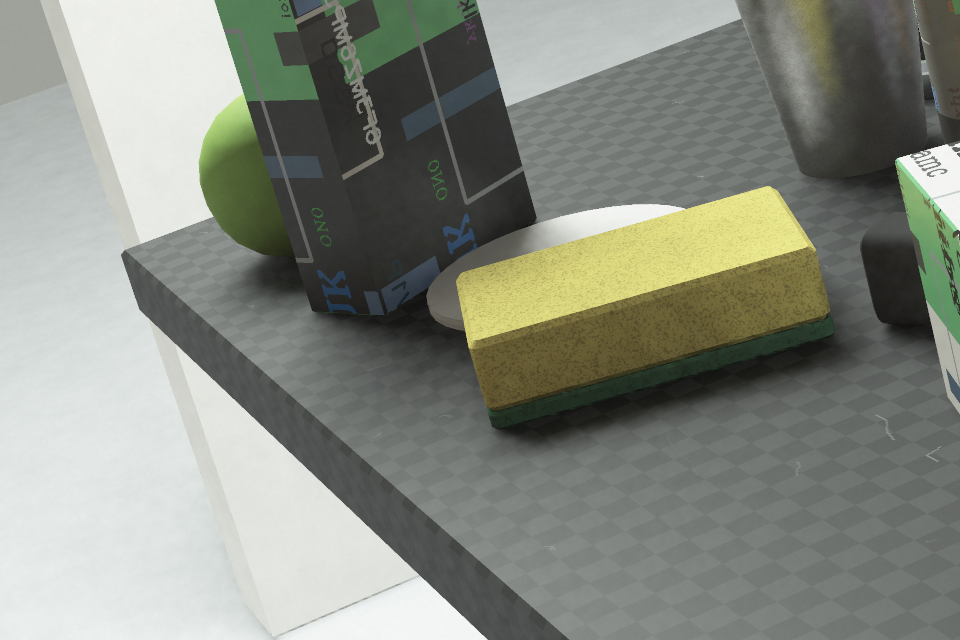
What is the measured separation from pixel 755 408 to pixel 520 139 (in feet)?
1.159

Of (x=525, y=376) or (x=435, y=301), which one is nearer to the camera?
(x=525, y=376)

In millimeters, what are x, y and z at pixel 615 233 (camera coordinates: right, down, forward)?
(45, -28, 828)

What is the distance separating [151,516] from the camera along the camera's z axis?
2.888 metres

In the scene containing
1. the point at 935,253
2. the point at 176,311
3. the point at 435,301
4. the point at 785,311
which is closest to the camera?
the point at 935,253

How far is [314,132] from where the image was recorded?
887 millimetres

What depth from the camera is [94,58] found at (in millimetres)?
2299

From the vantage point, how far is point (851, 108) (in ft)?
2.946

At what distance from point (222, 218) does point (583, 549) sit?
340mm

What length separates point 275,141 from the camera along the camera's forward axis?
903 millimetres

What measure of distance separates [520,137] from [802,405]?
0.365 m

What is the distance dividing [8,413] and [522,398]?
2.671 meters

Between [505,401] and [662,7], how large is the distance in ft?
12.291

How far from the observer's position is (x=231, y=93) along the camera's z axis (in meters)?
2.354

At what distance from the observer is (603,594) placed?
0.655 m

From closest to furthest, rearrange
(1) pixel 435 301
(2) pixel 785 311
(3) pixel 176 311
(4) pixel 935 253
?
(4) pixel 935 253
(2) pixel 785 311
(1) pixel 435 301
(3) pixel 176 311

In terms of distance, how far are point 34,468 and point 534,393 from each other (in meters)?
2.440

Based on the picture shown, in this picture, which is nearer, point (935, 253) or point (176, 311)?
point (935, 253)

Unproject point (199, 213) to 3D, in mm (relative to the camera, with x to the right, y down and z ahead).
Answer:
(-265, -100, 2369)

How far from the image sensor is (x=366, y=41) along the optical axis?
893 millimetres

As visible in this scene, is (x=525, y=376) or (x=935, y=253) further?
(x=525, y=376)

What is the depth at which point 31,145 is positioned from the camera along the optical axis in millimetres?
4790

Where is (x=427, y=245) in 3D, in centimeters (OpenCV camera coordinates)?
(-1.9, -2.7, 92.0)
